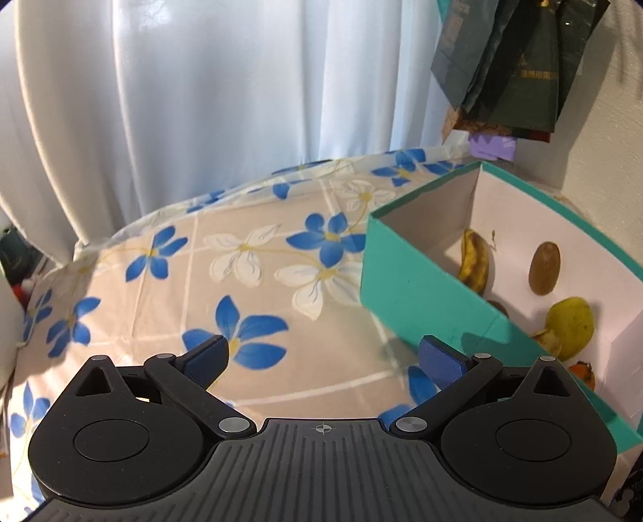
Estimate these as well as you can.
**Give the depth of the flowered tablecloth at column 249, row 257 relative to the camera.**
367 mm

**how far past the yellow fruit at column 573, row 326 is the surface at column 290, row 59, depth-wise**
192 mm

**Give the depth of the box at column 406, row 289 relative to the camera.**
236 mm

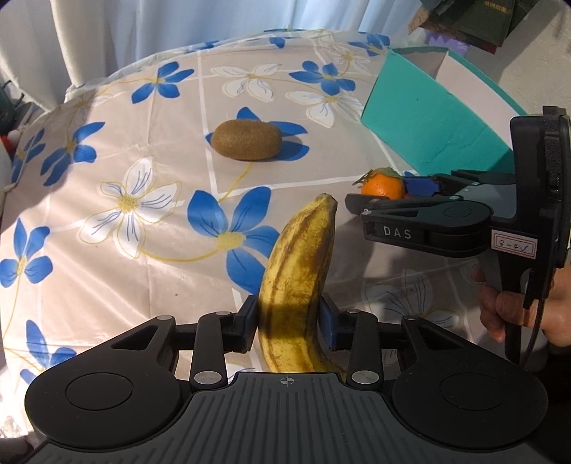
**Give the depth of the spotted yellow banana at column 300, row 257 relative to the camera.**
120 mm

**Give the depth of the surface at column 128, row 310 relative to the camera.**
181 mm

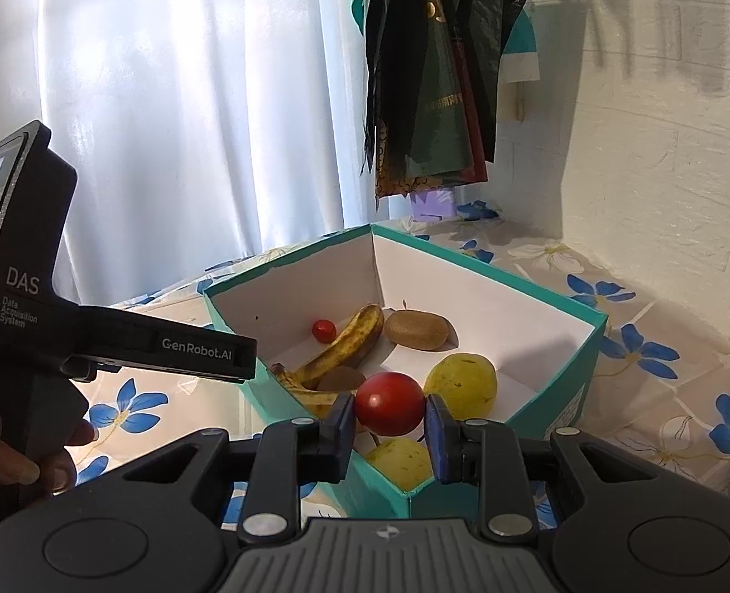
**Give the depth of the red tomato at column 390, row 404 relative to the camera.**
132 mm

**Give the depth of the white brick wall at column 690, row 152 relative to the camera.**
349 mm

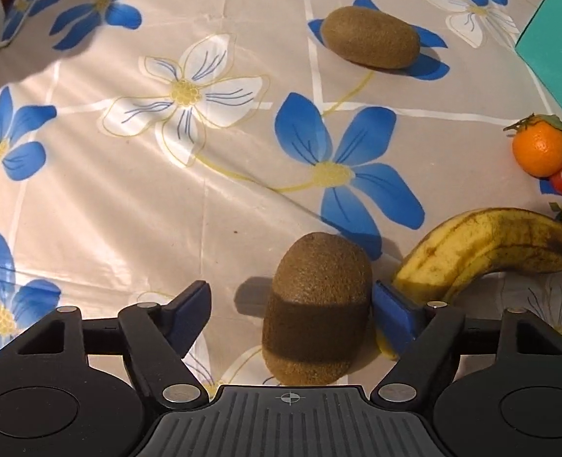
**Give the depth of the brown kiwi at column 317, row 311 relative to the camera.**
148 mm

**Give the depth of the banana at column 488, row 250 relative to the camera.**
160 mm

